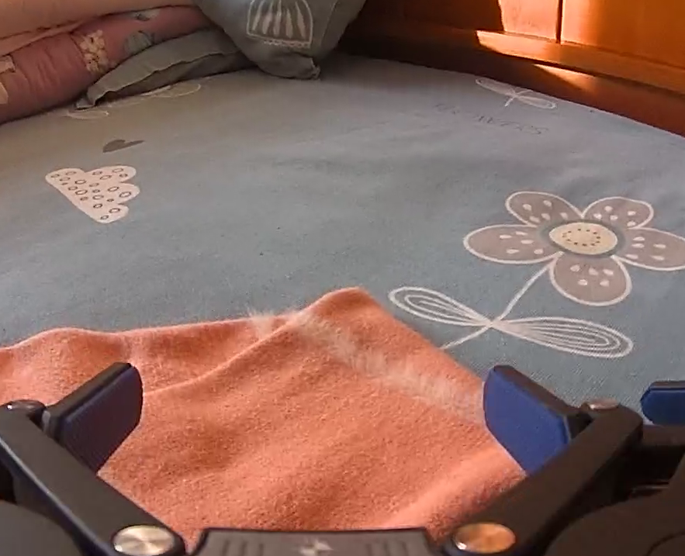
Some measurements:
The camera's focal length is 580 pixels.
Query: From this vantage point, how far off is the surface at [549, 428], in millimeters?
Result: 111 mm
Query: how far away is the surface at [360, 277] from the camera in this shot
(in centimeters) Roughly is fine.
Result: 32 cm
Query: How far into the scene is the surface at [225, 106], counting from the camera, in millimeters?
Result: 626 mm
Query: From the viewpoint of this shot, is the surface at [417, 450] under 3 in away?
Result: no
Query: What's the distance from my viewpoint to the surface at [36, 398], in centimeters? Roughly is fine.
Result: 22 cm
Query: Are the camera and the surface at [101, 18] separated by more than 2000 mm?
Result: no
